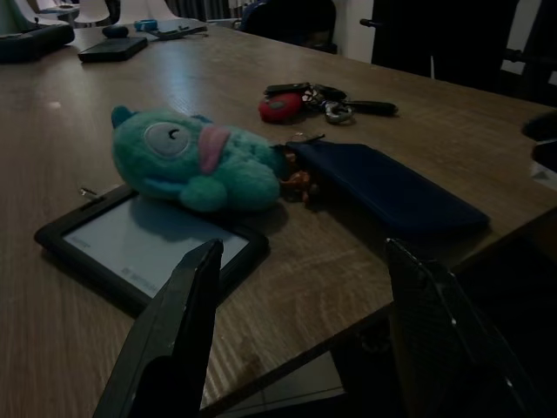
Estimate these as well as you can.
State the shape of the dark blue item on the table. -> A flat rectangle with rounded corners
need distance the small black-framed tablet near 148,244 to the spot at 197,218
Tell me briefly. -> 3.0 centimetres or so.
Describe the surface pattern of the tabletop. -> The tabletop has a light brown wood-grain pattern.
If I'm looking through this camera, how far away is the dark blue wallet near 386,191? Tell me briefly. -> About 19.3 centimetres from the camera.
So how far away from us is the small black-framed tablet near 148,244 in this picture? Tell me briefly. -> That's 17.9 centimetres.
Is the teal plush toy near 196,161 more distant from the camera than 40 centimetres? (Y/N) -> N
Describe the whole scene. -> A long wooden table holds a teal plush toy leaning on a black-framed device with a pale screen, next to a dark blue flat case and a bunch of keys with a red item. More dark objects and white chairs are in the background. Two dark gripper fingers reach in from the bottom of the view.
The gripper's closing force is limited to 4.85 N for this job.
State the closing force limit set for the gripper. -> 4.85 N
